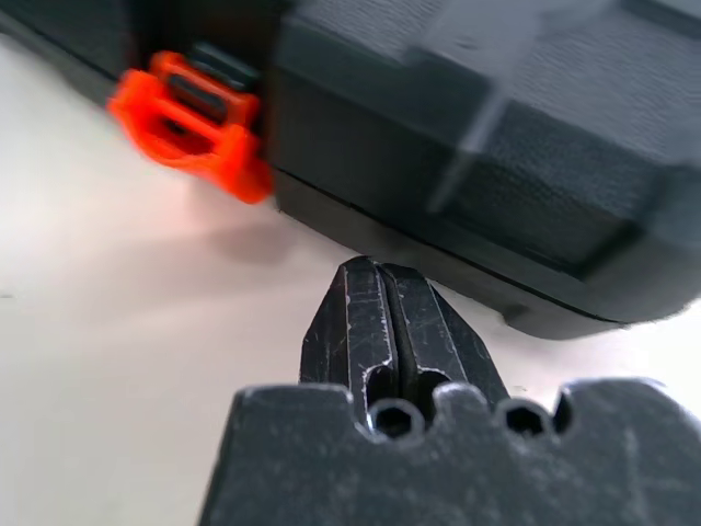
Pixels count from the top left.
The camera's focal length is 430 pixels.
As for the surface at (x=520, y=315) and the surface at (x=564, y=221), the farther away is the surface at (x=520, y=315).
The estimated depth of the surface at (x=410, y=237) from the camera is 9 cm.
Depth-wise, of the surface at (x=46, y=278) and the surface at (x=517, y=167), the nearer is the surface at (x=517, y=167).
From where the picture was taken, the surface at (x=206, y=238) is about 12 cm away.
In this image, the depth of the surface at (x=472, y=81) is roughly 7 cm.
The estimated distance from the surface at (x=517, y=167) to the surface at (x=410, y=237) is 3 cm.
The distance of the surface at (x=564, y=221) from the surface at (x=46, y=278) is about 12 cm.
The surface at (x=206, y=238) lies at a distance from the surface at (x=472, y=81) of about 9 cm.
